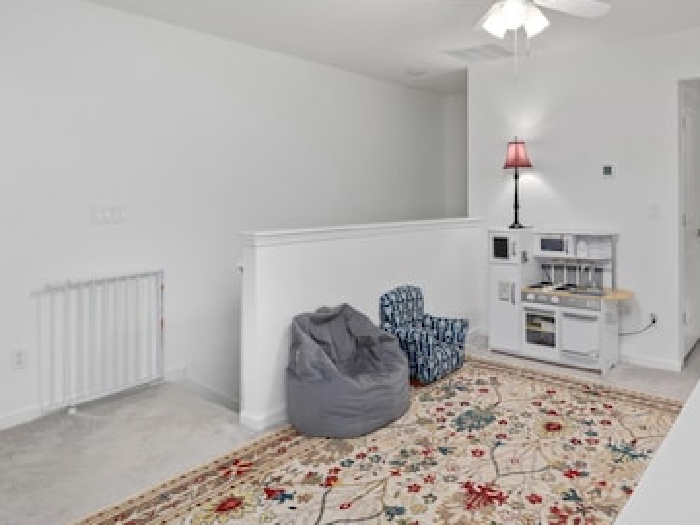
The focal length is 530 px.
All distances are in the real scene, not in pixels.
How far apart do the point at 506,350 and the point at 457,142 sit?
9.42ft

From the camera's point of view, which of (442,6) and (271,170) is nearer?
(442,6)

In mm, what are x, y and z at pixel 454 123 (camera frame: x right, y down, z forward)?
(1271, -1686, 6190)

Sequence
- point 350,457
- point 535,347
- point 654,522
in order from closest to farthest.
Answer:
point 654,522
point 350,457
point 535,347

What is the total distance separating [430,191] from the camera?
6.13 meters

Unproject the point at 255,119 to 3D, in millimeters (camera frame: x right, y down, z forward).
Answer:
(-747, -1183, 4393)

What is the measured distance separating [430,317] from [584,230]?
1.43 meters

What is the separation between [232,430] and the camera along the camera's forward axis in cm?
315

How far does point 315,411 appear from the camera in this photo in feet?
9.69

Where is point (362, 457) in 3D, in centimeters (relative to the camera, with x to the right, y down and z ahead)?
(8, 94, 273)

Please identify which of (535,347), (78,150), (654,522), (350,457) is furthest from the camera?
(535,347)

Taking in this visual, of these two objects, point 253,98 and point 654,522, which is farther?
point 253,98

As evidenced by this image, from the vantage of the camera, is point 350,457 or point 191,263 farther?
point 191,263

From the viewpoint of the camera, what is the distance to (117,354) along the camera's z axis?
3683mm

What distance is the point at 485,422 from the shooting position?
9.91 feet

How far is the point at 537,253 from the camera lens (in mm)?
4267

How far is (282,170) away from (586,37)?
8.78ft

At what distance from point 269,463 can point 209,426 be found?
61cm

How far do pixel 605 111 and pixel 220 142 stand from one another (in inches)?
119

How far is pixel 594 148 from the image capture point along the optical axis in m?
3.98

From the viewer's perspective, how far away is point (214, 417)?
335 centimetres

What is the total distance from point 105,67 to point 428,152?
3545 millimetres

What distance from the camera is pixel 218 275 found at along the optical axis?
425cm
